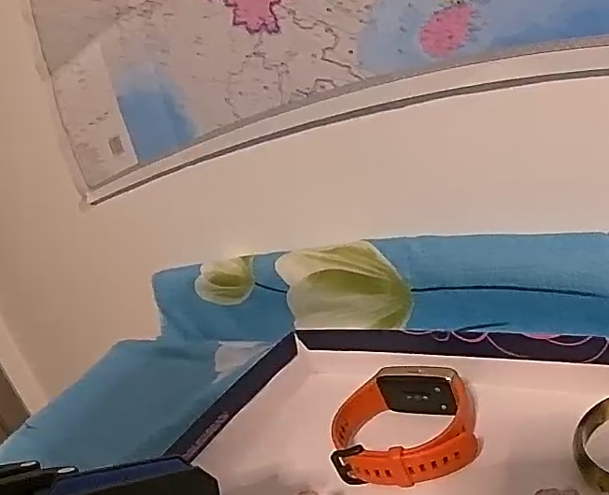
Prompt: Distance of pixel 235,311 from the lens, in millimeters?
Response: Depth: 509 millimeters.

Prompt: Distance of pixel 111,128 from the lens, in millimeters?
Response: Depth: 584 millimeters.

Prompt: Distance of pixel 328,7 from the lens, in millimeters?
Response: Depth: 359 millimeters.

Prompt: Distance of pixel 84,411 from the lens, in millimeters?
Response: Depth: 448 millimeters.

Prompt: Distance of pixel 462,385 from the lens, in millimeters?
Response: Depth: 245 millimeters.

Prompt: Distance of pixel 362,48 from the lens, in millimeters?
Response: Depth: 356 millimeters.

